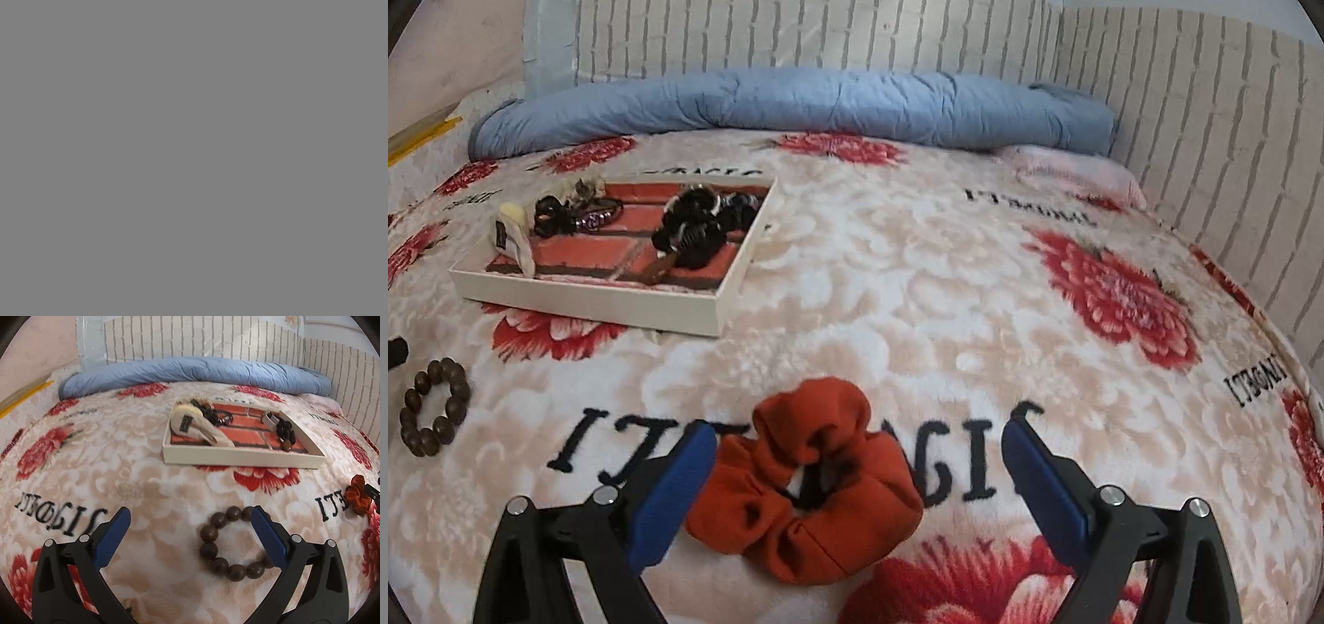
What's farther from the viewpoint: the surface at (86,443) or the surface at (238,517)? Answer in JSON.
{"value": "surface at (86,443)"}
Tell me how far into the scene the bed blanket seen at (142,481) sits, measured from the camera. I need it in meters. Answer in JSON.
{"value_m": 0.202}
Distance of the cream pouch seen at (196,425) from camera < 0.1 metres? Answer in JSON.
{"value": false}
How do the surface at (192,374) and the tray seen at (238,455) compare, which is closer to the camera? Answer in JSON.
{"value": "tray seen at (238,455)"}
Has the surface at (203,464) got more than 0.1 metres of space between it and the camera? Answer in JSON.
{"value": true}
